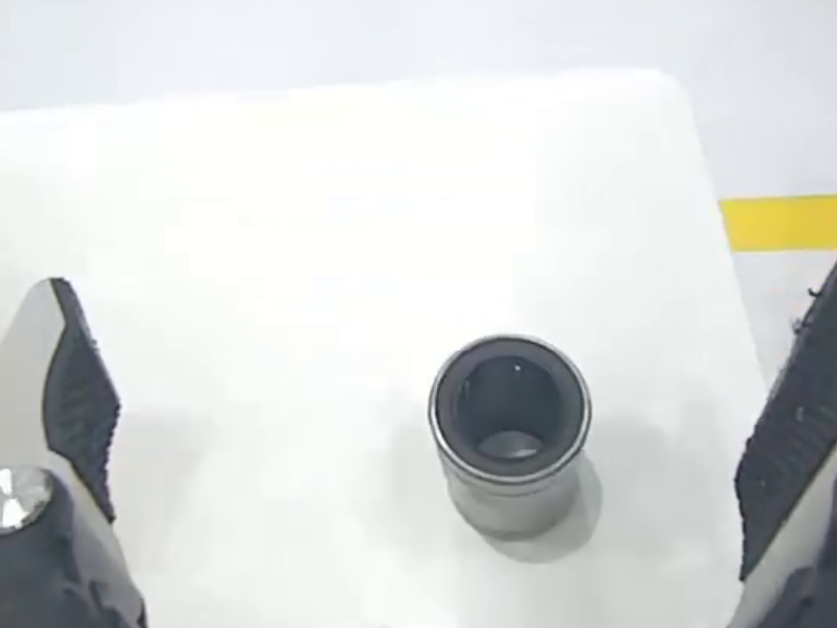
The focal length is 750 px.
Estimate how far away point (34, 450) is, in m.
0.090
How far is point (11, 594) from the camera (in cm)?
7.2
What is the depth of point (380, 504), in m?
0.289
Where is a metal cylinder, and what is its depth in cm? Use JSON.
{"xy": [510, 403], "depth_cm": 26.3}
